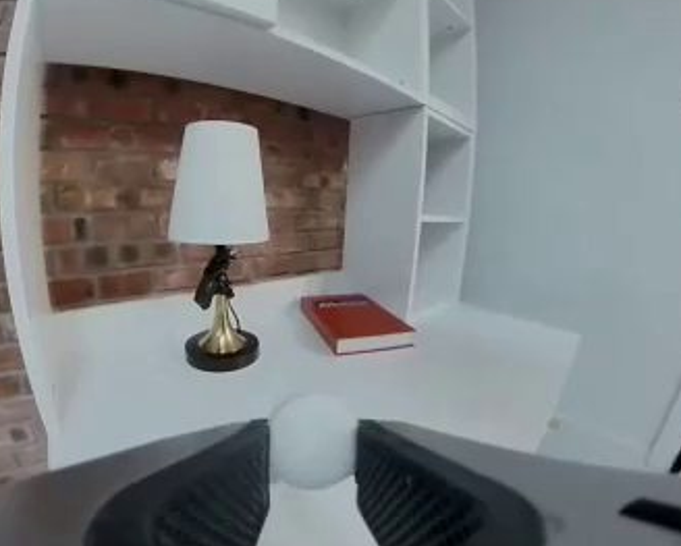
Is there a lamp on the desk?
Yes, there is a lamp on the desk.
depth of the spot at pixel (584, 92)
In inches, please.
33.6 inches
Check if the spot at pixel (534, 231) is closer to camera than the spot at pixel (293, 79). True or false?
false
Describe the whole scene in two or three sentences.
A white desk with built-in shelves stands against a brick wall, next to a plain pale wall on the right. A lamp with a white shade and a red book sit on the desk. In the foreground, two dark gripper fingers hold a round white object.
Seen from the camera, which is farther off, the spot at pixel (40, 366) or the small white ball seen at (314, 441)?
the spot at pixel (40, 366)
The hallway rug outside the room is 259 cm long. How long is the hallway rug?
The hallway rug is 259 cm long.
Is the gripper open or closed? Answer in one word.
Closed
Quick one: depth of the spot at pixel (165, 158) (inches)?
22.3 inches
